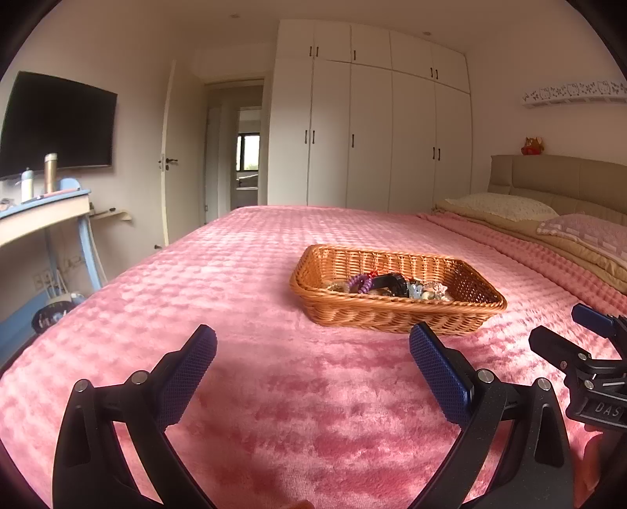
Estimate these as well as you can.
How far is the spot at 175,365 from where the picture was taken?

7 centimetres

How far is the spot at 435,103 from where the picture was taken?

182 centimetres

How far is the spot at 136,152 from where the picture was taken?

140 centimetres

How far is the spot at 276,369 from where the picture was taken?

22 centimetres

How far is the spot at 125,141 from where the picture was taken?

124 centimetres

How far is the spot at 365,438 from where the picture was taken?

14 centimetres

